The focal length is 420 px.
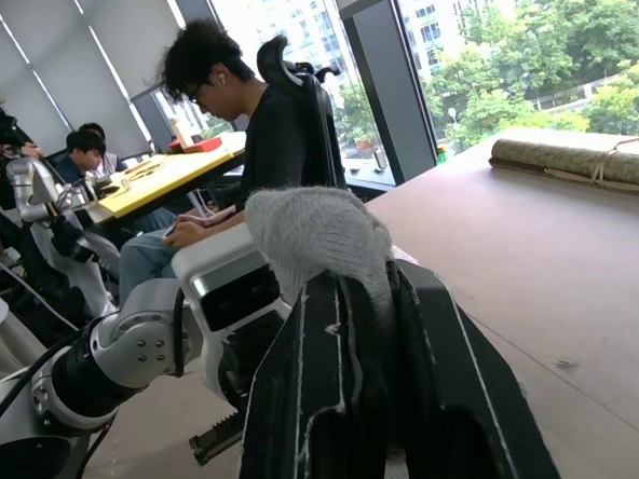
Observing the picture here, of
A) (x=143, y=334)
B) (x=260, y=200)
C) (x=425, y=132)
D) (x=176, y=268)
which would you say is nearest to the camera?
(x=260, y=200)

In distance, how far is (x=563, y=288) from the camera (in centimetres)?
37.3

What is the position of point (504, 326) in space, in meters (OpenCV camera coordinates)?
(0.160, 0.075, 0.363)

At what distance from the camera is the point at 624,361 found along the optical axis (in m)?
0.291

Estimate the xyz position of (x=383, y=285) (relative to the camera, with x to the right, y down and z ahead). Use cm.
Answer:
(1.2, 0.9, 7.9)

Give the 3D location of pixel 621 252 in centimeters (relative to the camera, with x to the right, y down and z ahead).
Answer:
(28.0, 1.3, 38.3)

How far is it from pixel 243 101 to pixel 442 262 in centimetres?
75.9

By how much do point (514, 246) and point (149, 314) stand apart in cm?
36.8

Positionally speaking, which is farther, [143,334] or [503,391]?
[143,334]

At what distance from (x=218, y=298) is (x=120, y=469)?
0.930 feet

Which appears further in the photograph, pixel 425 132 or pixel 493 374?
pixel 425 132

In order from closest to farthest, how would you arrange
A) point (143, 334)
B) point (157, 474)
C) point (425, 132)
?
point (143, 334), point (157, 474), point (425, 132)

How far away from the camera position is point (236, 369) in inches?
8.68

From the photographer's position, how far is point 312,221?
89 millimetres

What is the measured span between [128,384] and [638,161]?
52.8cm

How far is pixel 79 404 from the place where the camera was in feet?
1.002

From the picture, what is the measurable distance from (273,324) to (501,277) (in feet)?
0.915

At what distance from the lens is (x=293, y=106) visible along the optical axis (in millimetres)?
984

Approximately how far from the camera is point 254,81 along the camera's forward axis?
104.4 centimetres

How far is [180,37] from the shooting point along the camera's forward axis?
1.010m

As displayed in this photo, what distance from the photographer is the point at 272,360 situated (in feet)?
0.216

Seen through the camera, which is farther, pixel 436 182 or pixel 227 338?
pixel 436 182

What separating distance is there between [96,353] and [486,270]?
14.15 inches
